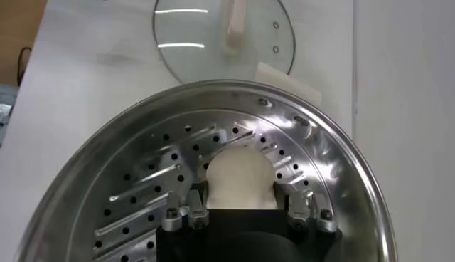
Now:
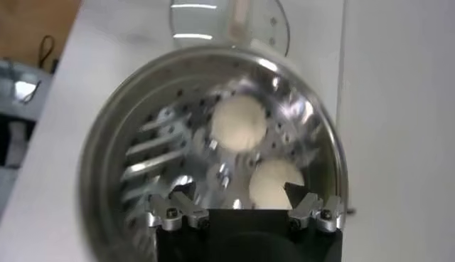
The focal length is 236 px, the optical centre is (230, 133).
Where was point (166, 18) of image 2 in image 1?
[149, 28]
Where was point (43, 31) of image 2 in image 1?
[20, 42]
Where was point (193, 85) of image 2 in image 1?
[184, 124]
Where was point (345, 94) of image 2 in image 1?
[361, 105]
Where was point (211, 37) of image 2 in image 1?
[203, 46]
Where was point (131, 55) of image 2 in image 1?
[109, 77]
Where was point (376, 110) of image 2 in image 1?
[396, 121]
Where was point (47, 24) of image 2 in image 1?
[24, 34]
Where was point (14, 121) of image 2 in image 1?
out of view
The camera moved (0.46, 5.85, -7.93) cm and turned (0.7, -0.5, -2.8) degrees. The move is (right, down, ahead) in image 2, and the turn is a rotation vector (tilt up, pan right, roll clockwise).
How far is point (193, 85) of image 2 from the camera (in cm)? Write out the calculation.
In image 1: (184, 124)
Lens distortion: small
Without the rotation = (184, 124) rotated by (-0.7, 0.5, 2.8) degrees = (187, 125)
Shift in y = 125 - 85 = 40 px
Pixels from centre = 125 - 133 = -8 px
Depth = (focal length * move down - pixels from centre * move ahead) / shift = (236 * 5.85 - (-8) * (-7.93)) / 40 = (1380.6 - 63.44) / 40 = 1317.16 / 40 = 32.9 cm
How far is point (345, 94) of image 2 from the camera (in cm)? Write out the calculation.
In image 1: (361, 105)
Lens distortion: small
Without the rotation = (361, 105) rotated by (-0.7, 0.5, 2.8) degrees = (365, 114)
Shift in x = 365 - 345 = 20 px
Pixels from centre = 365 - 230 = 135 px
Depth = (focal length * move right - pixels from centre * move ahead) / shift = (236 * 0.46 - 135 * (-7.93)) / 20 = (108.56 - (-1070.55)) / 20 = 1179.11 / 20 = 59.0 cm
